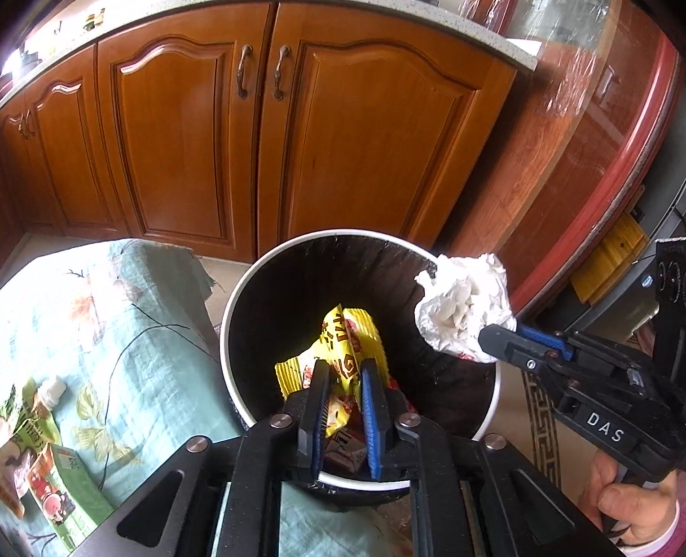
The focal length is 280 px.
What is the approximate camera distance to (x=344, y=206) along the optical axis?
2.062 ft

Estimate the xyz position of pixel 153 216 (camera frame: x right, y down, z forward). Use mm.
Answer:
(-538, -188, 652)

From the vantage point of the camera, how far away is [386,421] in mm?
76

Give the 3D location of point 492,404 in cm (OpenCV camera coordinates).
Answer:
(10.2, 8.4, 15.7)

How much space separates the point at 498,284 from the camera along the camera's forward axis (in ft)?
0.47

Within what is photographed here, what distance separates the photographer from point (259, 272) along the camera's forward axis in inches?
7.79

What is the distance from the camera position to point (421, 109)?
44.2cm

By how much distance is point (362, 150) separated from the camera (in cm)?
52.2

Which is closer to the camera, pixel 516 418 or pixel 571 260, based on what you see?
pixel 571 260

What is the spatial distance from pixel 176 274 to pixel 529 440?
3.301 ft

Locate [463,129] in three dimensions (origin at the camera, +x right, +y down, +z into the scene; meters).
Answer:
(0.233, -0.298, 0.457)

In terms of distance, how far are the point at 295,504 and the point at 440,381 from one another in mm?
166

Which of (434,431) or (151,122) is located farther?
(151,122)

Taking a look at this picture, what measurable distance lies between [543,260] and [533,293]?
0.06 m

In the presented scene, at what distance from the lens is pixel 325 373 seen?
107 millimetres

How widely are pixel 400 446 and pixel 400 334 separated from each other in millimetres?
221

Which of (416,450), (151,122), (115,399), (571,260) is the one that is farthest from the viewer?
(151,122)

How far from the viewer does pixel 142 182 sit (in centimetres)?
56.5

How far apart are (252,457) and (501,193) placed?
66.2cm

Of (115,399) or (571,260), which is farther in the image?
(571,260)

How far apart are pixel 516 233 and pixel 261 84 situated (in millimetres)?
572

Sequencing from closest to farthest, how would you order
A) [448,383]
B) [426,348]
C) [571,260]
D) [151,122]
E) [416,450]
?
[416,450]
[448,383]
[426,348]
[571,260]
[151,122]

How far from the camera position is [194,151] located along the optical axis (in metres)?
0.52
